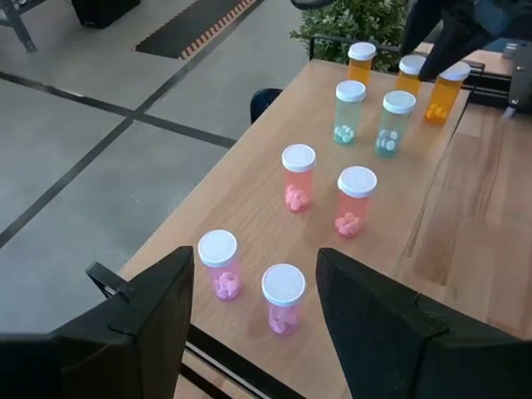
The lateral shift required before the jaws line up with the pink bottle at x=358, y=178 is 8.5 centimetres to the right.
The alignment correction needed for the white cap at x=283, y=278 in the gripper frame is 2.2 centimetres to the right and 6.4 centimetres down.
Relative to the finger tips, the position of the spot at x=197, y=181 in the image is higher.
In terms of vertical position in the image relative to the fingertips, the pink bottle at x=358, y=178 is further up.
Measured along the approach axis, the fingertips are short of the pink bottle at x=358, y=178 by 16.0 centimetres.
